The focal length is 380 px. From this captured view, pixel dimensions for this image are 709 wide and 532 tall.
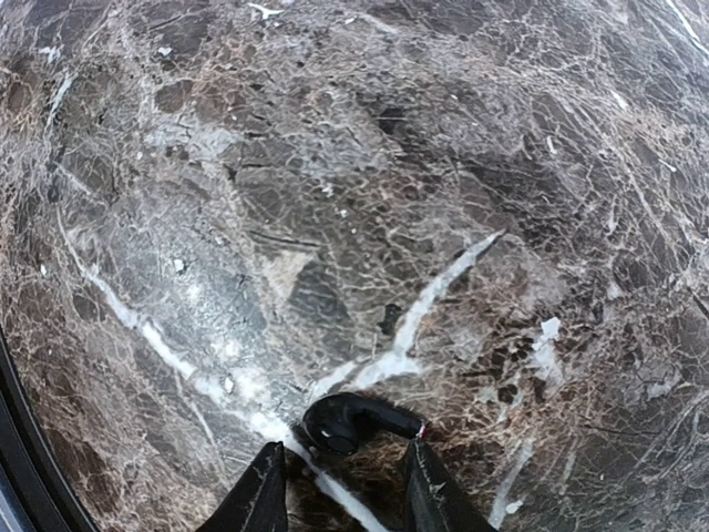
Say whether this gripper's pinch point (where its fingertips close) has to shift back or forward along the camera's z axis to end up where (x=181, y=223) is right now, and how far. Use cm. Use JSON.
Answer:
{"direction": "forward", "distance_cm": 2.3}

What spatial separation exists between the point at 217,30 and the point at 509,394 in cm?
16.8

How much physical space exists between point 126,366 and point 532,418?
12.8 cm

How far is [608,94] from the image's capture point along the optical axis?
0.105 metres

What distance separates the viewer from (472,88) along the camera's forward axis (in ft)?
0.365

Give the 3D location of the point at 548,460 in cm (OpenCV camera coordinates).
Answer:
(6.0, 5.6, 9.0)

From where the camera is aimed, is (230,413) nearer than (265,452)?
No

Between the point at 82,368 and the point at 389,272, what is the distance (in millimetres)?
114

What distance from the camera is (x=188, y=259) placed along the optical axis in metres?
0.114

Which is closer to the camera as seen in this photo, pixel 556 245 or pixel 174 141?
pixel 556 245

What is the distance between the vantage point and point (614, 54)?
4.20 inches

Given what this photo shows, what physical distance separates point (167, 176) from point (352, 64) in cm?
7.5

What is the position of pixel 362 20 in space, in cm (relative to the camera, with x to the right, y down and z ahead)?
(0.7, -9.2, 12.1)

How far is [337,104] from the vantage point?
4.56 inches

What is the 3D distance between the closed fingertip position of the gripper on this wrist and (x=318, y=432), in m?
0.011

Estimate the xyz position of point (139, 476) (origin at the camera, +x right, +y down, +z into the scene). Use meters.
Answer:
(-0.071, 0.072, 0.104)

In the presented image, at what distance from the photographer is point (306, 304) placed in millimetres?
107

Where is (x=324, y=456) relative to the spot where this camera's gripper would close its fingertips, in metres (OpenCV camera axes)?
(-0.006, 0.002, 0.006)

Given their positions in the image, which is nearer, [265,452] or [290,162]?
[265,452]

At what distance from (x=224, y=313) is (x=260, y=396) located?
1.06 inches

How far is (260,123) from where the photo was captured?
0.118 meters

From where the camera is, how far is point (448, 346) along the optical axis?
10.0cm

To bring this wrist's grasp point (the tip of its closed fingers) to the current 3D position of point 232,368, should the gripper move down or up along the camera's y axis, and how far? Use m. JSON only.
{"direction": "up", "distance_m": 0.022}

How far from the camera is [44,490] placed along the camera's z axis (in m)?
0.108

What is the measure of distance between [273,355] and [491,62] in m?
0.120
